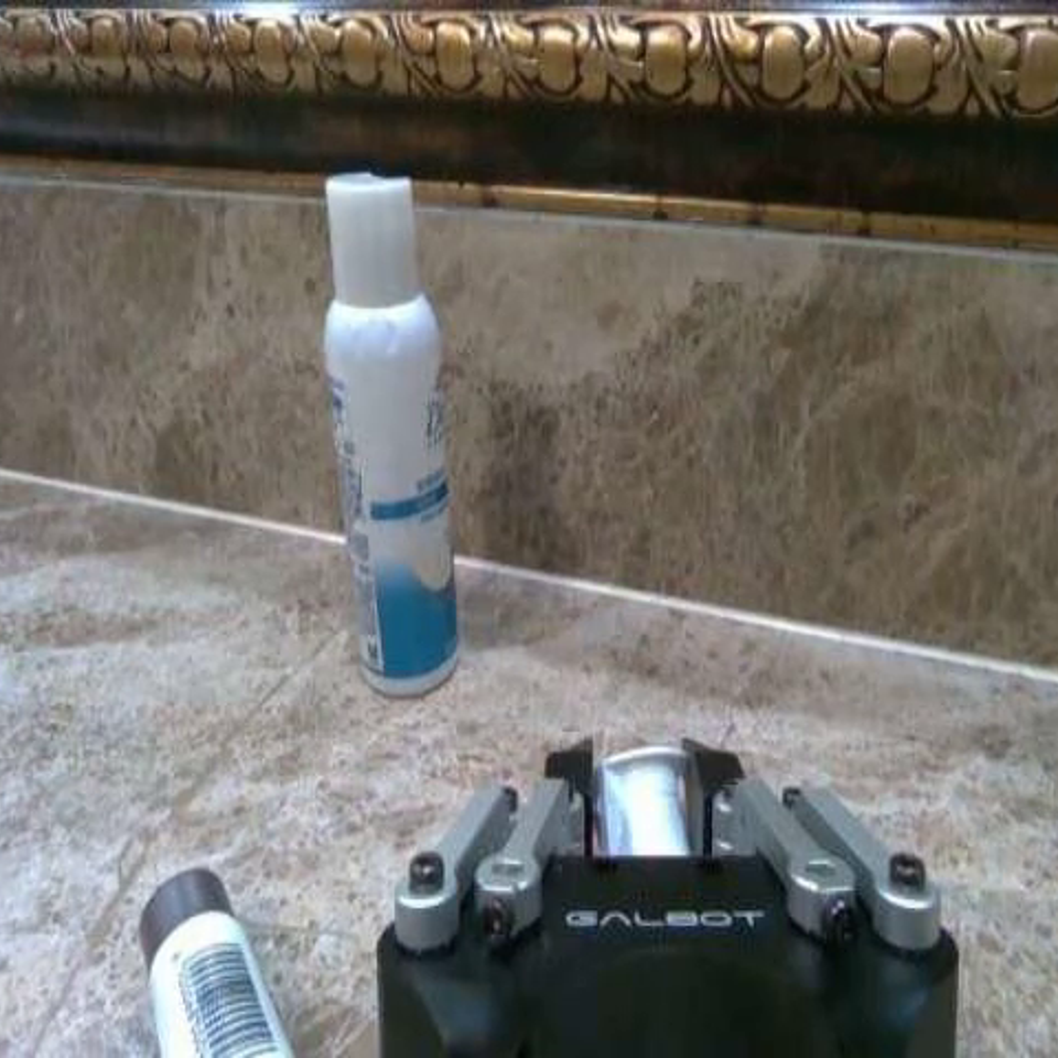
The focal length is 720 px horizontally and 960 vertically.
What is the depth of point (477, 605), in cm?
32.2
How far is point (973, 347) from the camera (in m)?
0.259
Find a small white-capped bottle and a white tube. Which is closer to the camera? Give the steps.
Small white-capped bottle: at (391, 439), depth ≈ 24.1 cm
White tube: at (208, 981), depth ≈ 16.6 cm
Compare the depths: 16.6 < 24.1
Closer: white tube
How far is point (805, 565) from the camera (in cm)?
30.2
